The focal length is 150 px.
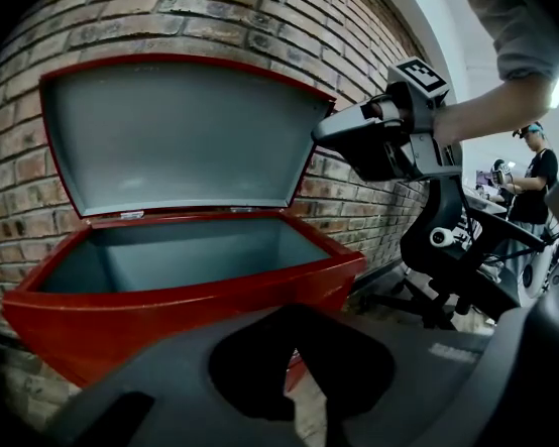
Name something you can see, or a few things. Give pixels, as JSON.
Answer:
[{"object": "red box", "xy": [185, 289]}, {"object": "person", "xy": [534, 178]}, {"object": "swivel chair", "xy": [458, 253]}]

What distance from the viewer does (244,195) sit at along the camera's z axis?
26.6 cm

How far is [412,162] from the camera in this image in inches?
5.14

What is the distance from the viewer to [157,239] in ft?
0.67

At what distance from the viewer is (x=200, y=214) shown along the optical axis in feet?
0.69

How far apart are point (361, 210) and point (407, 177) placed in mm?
401

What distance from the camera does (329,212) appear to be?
45.7 cm

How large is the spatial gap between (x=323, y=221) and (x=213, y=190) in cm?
33.4

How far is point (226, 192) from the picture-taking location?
250 mm

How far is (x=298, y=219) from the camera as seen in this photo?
0.25m

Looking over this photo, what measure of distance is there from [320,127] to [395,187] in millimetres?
672

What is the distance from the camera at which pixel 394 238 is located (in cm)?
83.9

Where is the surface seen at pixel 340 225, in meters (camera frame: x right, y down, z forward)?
(0.214, 0.006, 0.509)

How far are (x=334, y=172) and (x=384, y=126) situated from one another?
0.28 metres

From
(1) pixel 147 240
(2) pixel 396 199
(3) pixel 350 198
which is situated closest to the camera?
(1) pixel 147 240

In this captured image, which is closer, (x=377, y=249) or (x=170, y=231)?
(x=170, y=231)

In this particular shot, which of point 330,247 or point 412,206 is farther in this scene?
point 412,206

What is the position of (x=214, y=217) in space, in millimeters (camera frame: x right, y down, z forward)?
(-96, -10, 217)
